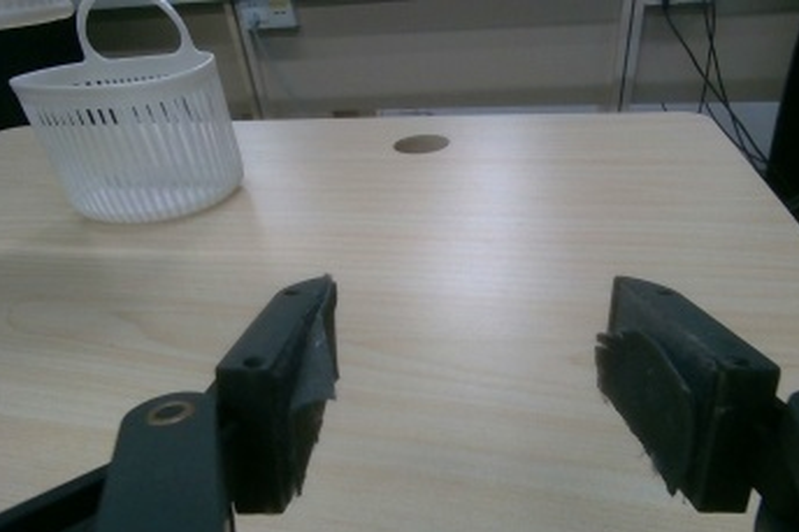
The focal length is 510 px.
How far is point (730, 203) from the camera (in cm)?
31.1
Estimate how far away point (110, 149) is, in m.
0.32
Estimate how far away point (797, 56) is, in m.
1.07
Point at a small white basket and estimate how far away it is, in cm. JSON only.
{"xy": [128, 114], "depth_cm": 31.0}
